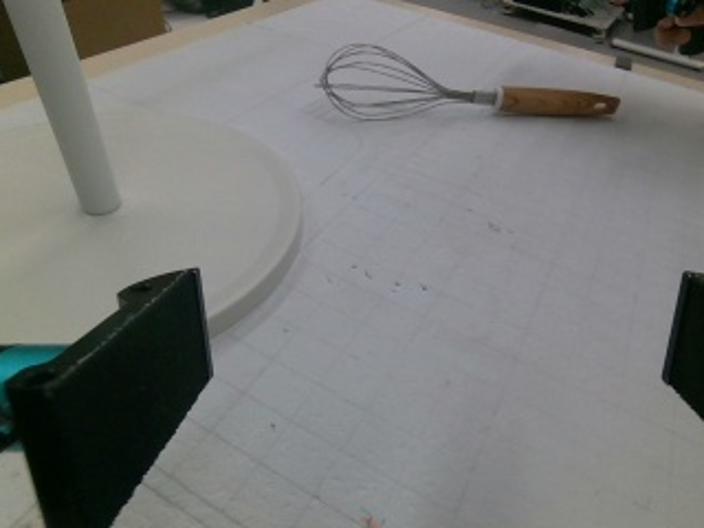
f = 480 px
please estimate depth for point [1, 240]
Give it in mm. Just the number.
237

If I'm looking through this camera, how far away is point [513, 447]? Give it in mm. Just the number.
187

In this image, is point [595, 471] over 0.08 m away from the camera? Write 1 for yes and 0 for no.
1

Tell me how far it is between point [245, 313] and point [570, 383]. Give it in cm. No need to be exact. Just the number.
15

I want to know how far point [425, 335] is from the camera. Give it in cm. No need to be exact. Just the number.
23

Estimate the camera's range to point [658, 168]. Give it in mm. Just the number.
370

